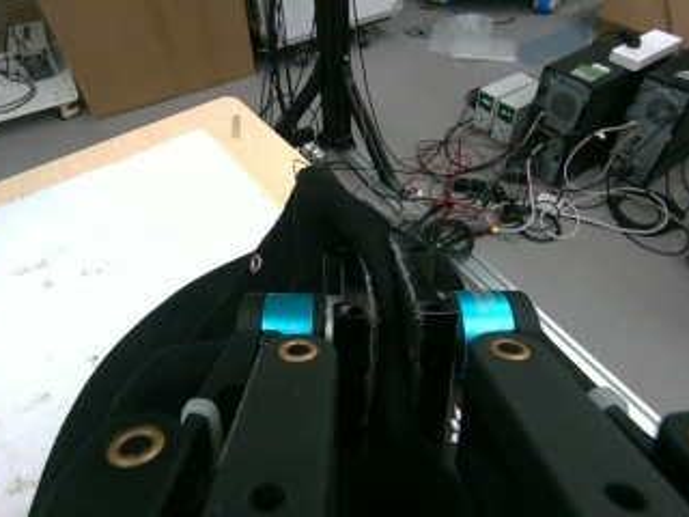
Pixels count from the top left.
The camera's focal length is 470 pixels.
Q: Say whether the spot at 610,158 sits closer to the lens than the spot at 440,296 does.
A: No
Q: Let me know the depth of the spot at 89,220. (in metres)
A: 0.563 m
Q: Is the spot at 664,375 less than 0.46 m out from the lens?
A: No
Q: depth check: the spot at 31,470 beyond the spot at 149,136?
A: No
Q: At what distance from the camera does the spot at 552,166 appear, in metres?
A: 1.491 m
